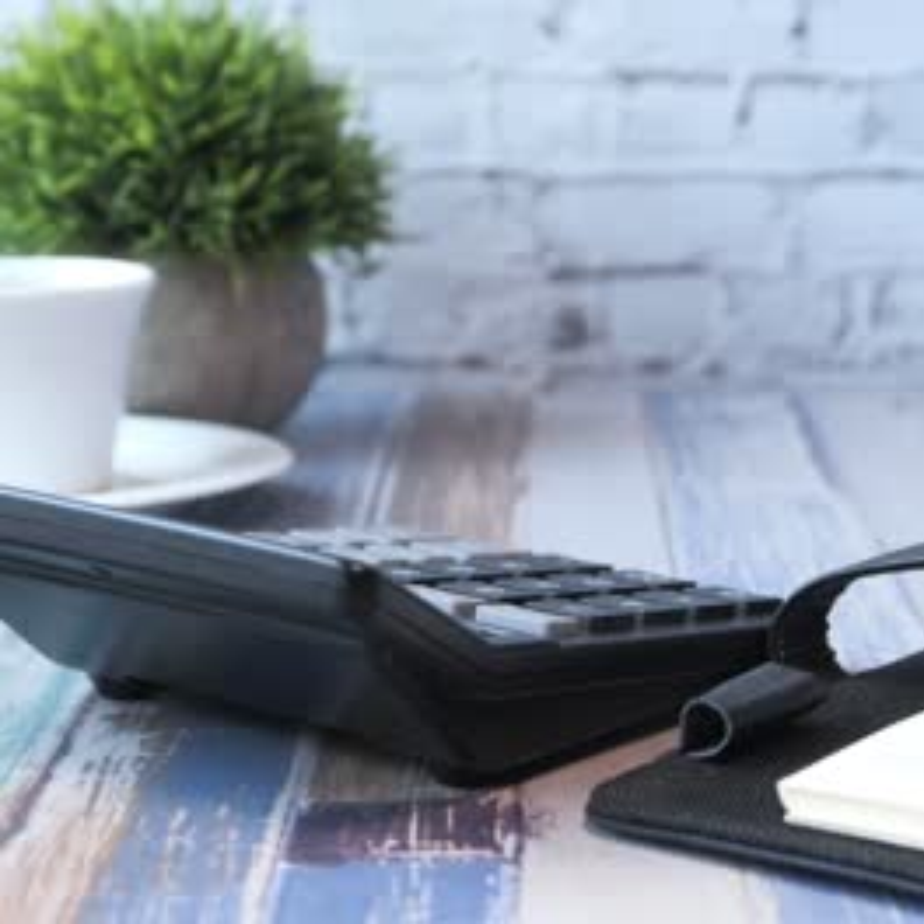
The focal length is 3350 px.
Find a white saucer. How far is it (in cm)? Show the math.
Pixel: (187, 463)
Opposite edges: (78, 495), (292, 453)
Size in the image = sqrt((292 - 78)**2 + (495 - 453)**2) = 218 px
Physical size ~ 7.0 cm
Distance from the camera = focal length * physical size / size in the image = 3350 * 7.0 / 218 = 107.6 cm
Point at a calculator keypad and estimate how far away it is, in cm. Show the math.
Pixel: (533, 586)
Opposite edges: (253, 537), (764, 621)
Size in the image = sqrt((764 - 253)**2 + (621 - 537)**2) = 518 px
Physical size ~ 12.6 cm
Distance from the camera = focal length * physical size / size in the image = 3350 * 12.6 / 518 = 81.5 cm
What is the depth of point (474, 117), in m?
1.396
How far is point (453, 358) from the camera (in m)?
1.427
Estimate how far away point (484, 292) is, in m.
1.420
